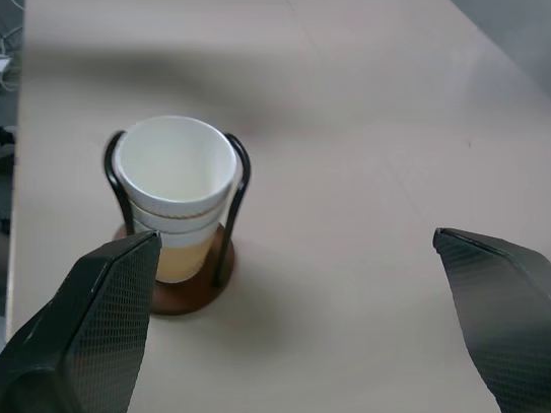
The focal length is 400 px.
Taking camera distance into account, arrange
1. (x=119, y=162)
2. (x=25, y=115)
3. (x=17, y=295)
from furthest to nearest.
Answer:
(x=25, y=115)
(x=17, y=295)
(x=119, y=162)

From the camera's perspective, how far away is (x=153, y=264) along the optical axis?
0.097 meters

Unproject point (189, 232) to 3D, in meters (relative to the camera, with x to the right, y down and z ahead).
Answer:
(-0.053, 0.016, 0.244)

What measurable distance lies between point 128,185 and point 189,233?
5.0 centimetres

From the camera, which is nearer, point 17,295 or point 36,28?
point 17,295

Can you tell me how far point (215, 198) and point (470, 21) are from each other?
2.673 feet

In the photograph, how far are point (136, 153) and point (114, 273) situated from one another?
0.181 metres

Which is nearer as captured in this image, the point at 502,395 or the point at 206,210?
the point at 502,395

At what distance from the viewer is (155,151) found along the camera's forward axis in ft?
0.812

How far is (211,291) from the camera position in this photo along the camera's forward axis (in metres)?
0.325

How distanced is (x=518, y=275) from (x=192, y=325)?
0.887 feet

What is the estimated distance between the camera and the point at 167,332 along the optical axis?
30.1cm

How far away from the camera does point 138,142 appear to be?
9.45 inches

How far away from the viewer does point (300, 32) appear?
0.611 metres

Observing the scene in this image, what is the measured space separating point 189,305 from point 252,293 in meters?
0.054

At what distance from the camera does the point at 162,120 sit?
0.806 ft

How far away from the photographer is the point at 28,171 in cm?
35.4

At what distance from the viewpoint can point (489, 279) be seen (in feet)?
0.267

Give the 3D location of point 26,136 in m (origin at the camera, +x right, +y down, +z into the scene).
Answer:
(-0.242, -0.068, 0.378)

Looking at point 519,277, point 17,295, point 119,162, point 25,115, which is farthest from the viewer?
point 25,115

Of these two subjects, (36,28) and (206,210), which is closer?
(206,210)

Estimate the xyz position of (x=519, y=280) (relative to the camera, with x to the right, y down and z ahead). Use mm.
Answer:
(44, 13, 73)

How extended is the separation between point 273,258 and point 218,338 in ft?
0.289
